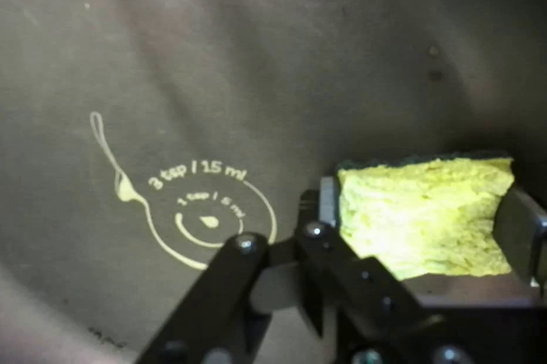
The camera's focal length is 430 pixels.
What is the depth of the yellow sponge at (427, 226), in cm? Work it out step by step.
Physical size ≈ 4.2 cm
Endpoints: (425, 162), (430, 273)
Apparent size = √((430 - 425)² + (273 - 162)²) = 111 px
Depth = focal length × physical size / apparent size = 430 × 4.2 / 111 = 16.3 cm
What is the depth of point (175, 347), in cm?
8.2
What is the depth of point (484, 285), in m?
0.189
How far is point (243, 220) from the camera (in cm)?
18.7
